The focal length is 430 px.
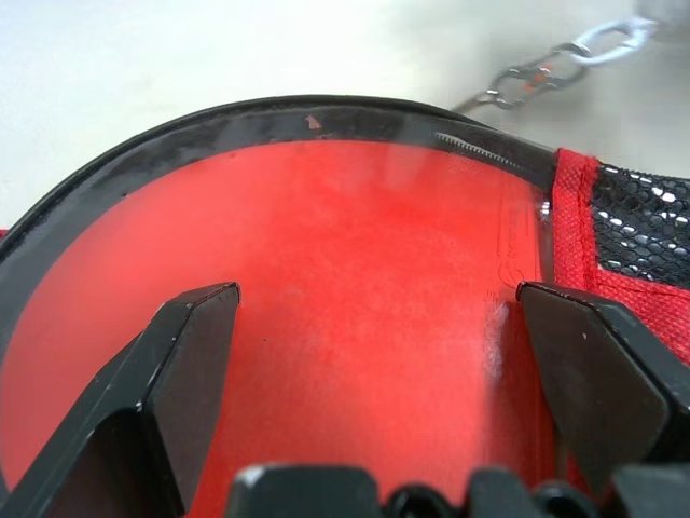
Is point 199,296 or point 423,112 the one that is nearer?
point 199,296

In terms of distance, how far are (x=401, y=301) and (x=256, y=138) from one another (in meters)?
0.073

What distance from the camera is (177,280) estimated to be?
0.370ft

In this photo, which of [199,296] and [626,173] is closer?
[199,296]

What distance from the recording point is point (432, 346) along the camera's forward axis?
102 mm

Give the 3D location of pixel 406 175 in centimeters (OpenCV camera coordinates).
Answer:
(1.9, -2.7, 12.8)

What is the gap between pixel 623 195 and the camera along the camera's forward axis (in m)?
0.113

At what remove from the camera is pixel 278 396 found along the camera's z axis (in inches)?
3.83

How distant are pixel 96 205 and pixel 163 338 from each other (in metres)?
0.076

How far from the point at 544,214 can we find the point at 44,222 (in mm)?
140

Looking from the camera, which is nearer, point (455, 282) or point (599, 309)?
point (599, 309)

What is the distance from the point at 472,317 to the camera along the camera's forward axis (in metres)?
0.104

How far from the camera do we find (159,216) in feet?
0.405

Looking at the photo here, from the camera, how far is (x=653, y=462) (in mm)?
61

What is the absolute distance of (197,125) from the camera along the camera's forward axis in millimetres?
137

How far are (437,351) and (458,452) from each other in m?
0.022

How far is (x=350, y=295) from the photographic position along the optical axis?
110 millimetres

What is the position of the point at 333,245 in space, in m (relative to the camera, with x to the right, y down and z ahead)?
(-0.003, -0.005, 0.118)

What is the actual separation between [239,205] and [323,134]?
37mm

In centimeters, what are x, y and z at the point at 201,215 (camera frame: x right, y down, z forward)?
(-4.1, -1.4, 12.4)

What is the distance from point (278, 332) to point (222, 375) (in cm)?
2.0
